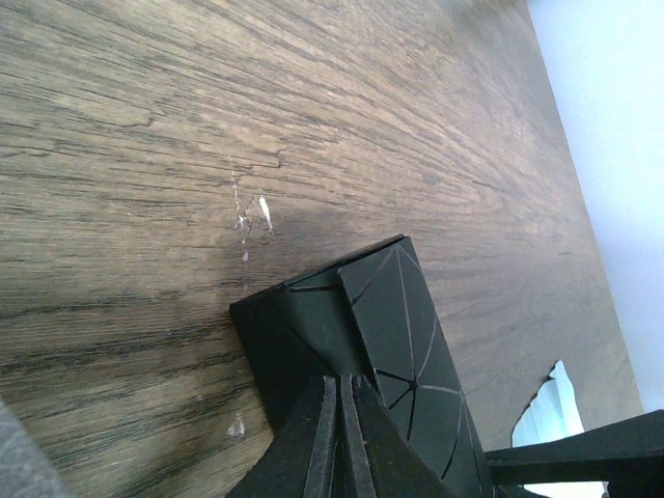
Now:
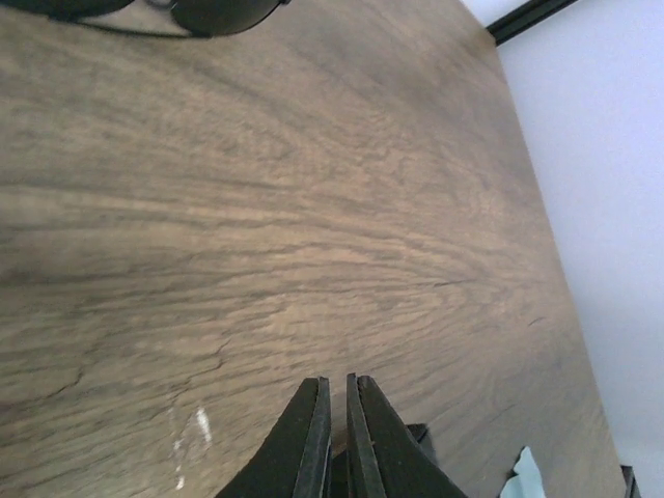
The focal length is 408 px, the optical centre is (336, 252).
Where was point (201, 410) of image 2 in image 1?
[263, 199]
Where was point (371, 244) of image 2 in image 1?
[414, 120]
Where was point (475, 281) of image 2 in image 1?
[510, 194]
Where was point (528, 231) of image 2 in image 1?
[557, 171]
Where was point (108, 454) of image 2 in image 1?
[178, 202]
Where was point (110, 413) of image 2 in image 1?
[179, 165]
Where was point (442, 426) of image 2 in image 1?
[482, 310]
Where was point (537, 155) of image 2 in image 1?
[564, 105]
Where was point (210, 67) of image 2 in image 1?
out of view
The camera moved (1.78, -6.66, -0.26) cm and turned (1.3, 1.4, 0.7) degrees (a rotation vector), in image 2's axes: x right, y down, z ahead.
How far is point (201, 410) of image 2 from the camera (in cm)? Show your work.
In image 1: (263, 199)
Lens distortion: small
Without the rotation = (263, 199) rotated by (-1.3, -1.4, -0.7) degrees = (252, 209)
Disparity in y = 209 - 410 = -201 px
Pixels from centre = 209 - 252 = -43 px
Depth = (focal length * move down - pixels from centre * move ahead) / disparity = (408 * (-6.66) - (-43) * (-0.26)) / (-201) = (-2717.28 - 11.18) / (-201) = -2728.46 / (-201) = 13.6 cm
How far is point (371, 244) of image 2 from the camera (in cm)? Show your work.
In image 1: (414, 120)
Lens distortion: small
Without the rotation = (414, 120) rotated by (-1.3, -1.4, -0.7) degrees = (402, 130)
Disparity in y = 130 - 244 = -114 px
Pixels from centre = 130 - 252 = -122 px
Depth = (focal length * move down - pixels from centre * move ahead) / disparity = (408 * (-6.66) - (-122) * (-0.26)) / (-114) = (-2717.28 - 31.72) / (-114) = -2749 / (-114) = 24.1 cm
